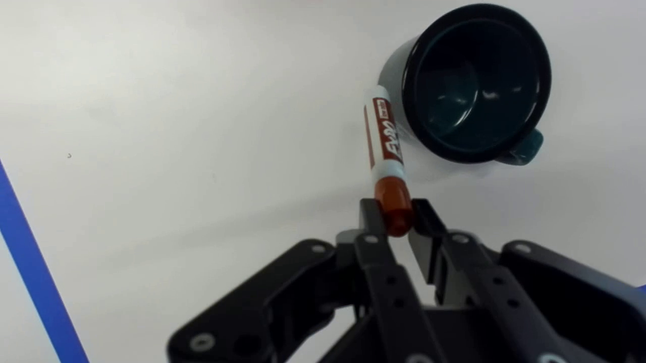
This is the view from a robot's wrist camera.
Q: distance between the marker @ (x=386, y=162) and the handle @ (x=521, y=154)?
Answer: 14.5 cm
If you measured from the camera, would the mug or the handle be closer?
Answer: The handle
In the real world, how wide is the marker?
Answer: 1.6 cm
